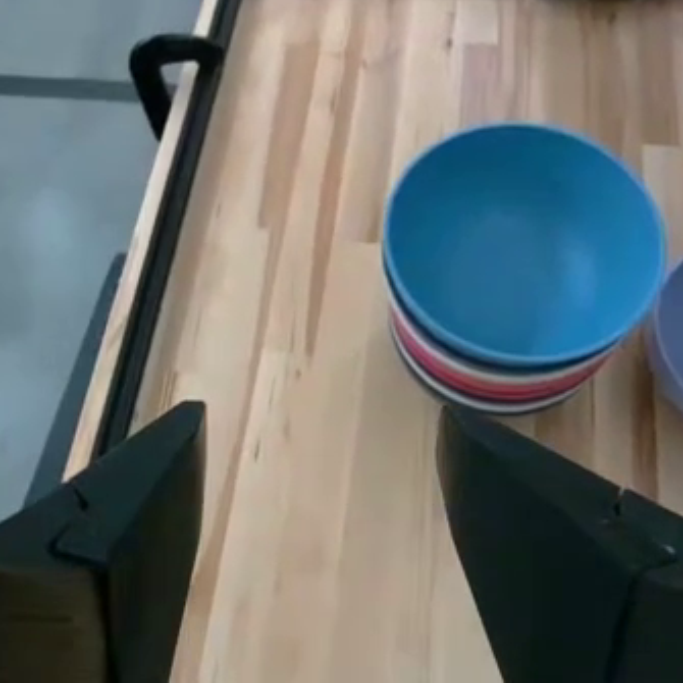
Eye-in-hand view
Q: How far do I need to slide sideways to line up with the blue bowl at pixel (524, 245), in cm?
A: Around 15.1 centimetres right.
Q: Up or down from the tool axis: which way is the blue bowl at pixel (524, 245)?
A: You'd move down.
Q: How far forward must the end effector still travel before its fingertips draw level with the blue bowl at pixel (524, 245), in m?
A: Estimated 0.322 metres.
